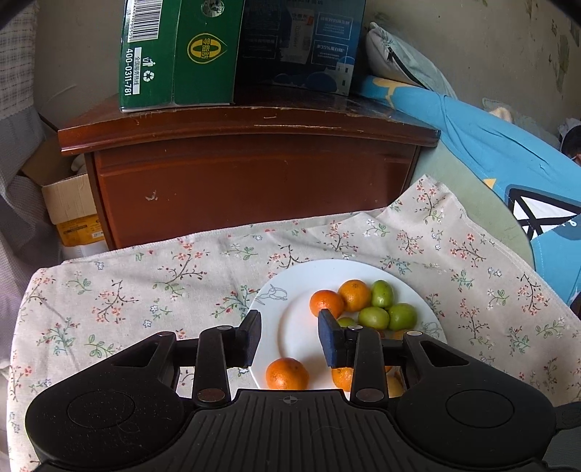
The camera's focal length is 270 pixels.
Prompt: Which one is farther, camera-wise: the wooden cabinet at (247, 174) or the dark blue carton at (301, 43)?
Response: the dark blue carton

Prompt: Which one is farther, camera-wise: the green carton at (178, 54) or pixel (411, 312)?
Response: pixel (411, 312)

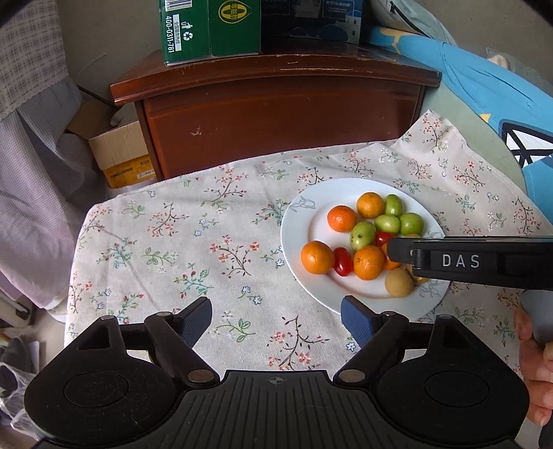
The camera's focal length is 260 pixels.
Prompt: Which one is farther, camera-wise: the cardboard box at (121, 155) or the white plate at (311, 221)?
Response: the cardboard box

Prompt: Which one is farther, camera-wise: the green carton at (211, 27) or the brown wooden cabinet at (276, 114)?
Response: the brown wooden cabinet

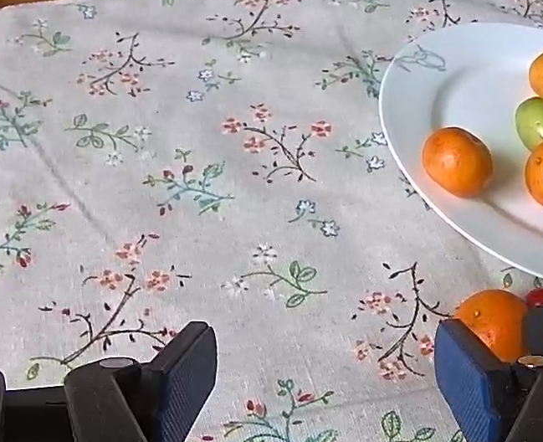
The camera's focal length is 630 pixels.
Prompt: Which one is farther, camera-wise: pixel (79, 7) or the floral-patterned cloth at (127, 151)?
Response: pixel (79, 7)

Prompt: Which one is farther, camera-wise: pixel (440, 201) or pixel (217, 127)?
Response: pixel (217, 127)

